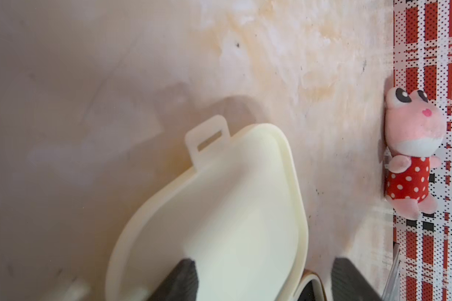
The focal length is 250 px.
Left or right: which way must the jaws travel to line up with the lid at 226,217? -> left
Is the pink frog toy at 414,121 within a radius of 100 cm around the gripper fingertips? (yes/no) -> Yes
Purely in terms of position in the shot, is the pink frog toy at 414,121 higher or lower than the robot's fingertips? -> Higher
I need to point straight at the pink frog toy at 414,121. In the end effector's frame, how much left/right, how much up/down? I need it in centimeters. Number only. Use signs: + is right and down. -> 24.1, 7.3
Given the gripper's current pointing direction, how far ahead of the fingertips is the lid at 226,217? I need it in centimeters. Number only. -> 3.2
